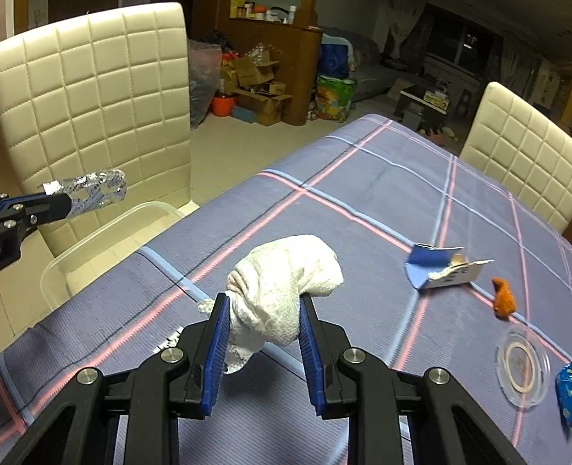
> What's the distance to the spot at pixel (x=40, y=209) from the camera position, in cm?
Approximately 12.2 centimetres.
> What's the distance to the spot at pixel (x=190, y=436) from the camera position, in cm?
I'd say 12.1 centimetres.
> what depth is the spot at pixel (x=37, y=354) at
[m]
The camera is 0.123 metres from the spot at pixel (x=37, y=354).
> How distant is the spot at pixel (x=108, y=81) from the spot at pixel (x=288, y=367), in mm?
They're about 517 millimetres apart.
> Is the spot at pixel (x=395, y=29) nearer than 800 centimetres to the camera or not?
yes
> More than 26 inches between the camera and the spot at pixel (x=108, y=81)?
no
